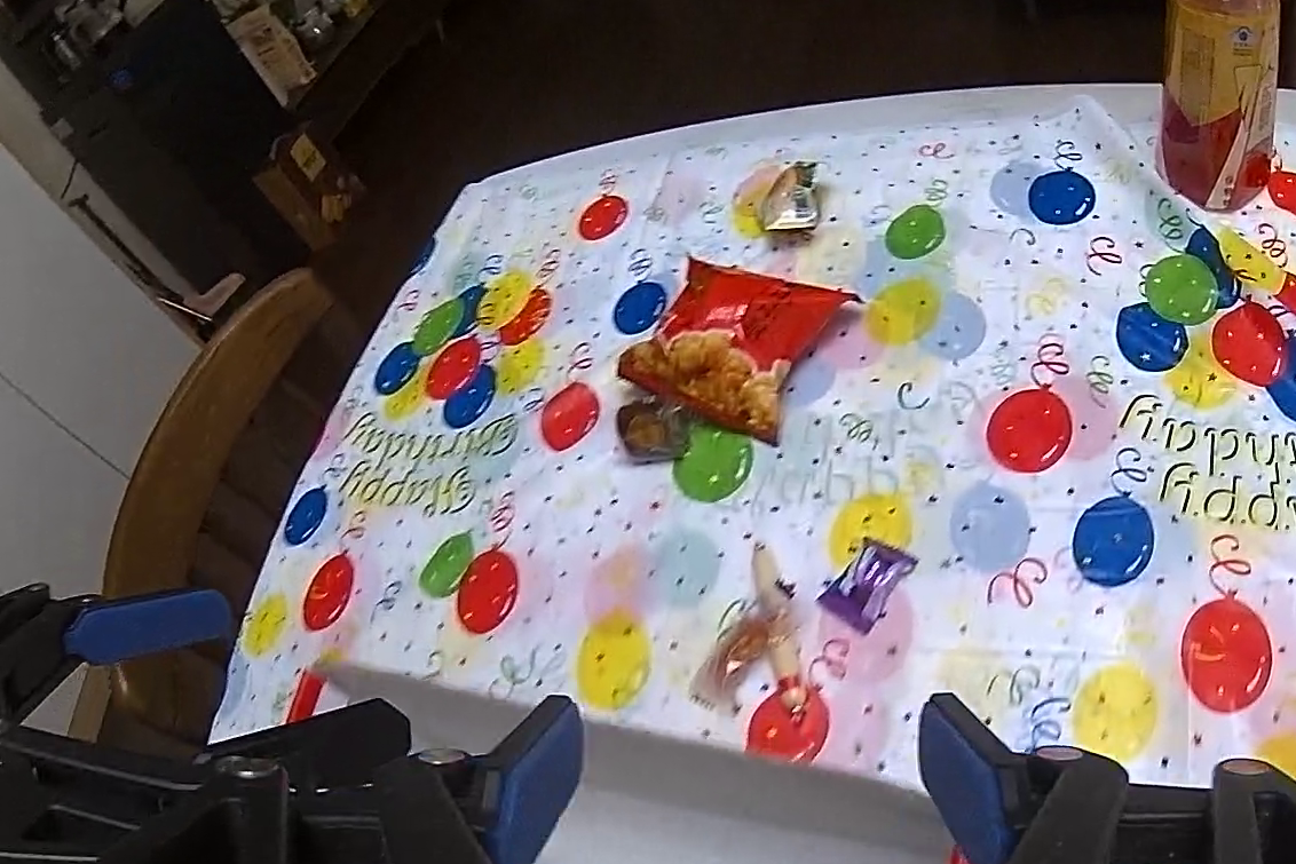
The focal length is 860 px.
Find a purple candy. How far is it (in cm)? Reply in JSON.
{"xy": [867, 585], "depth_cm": 39.2}
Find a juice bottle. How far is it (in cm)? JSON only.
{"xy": [1219, 79], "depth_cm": 36.7}
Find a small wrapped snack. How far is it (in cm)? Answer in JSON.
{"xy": [784, 196], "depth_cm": 50.3}
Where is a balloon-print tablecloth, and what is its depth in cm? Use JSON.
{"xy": [1162, 457], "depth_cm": 38.1}
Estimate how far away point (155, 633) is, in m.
0.215
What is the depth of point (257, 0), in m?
2.090
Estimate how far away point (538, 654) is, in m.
0.429
